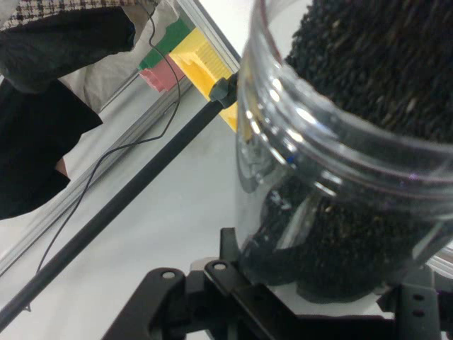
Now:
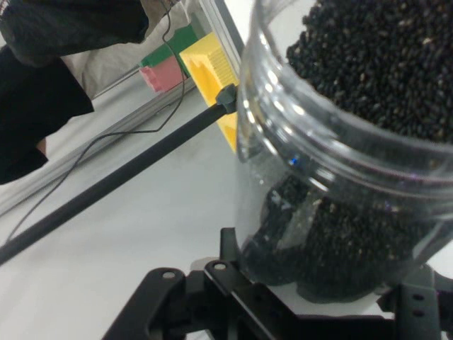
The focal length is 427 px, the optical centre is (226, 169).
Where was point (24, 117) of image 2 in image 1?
[36, 144]
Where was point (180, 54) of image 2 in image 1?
[170, 55]
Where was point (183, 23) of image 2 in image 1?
[172, 19]
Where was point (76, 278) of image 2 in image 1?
[115, 289]
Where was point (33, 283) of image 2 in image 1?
[76, 301]
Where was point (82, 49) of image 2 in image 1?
[76, 67]
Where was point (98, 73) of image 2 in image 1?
[99, 85]
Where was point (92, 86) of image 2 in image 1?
[95, 100]
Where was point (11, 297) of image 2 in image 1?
[58, 318]
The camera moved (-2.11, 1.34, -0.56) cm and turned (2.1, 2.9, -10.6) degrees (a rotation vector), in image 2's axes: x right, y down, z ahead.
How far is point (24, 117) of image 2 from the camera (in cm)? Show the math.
Match in image 1: (36, 144)
Lens distortion: small
With the camera's turn undone = (36, 144) rotated by (-2.1, -2.9, 10.6) degrees = (17, 122)
Shift in x = 17 − 24 = -7 px, too small to triangulate
Depth ≈ 132.6 cm
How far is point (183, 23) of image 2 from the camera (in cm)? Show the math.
Match in image 1: (172, 19)
Lens distortion: small
With the camera's turn undone = (172, 19) rotated by (-2.1, -2.9, 10.6) degrees = (178, 26)
Shift in x = 178 − 183 = -5 px, too small to triangulate
Depth ≈ 185.4 cm
